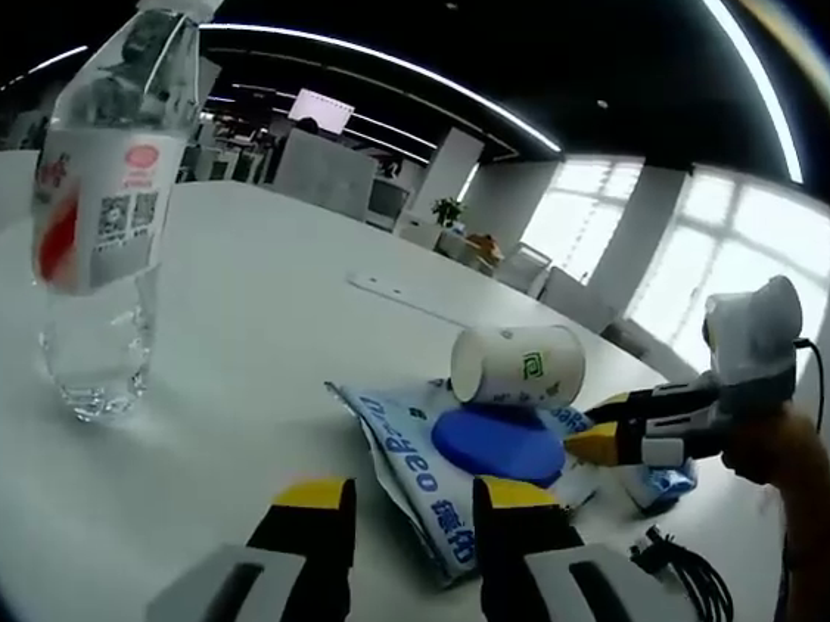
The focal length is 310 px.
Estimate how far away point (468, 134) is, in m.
4.92
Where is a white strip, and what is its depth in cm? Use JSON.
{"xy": [488, 103], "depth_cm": 318.4}
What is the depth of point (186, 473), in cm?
8.8
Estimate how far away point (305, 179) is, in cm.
110.8
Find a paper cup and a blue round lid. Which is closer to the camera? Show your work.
Paper cup: pixel (531, 366), depth ~ 19.9 cm
Blue round lid: pixel (504, 442), depth ~ 17.5 cm
Comparison: 17.5 < 19.9
Closer: blue round lid
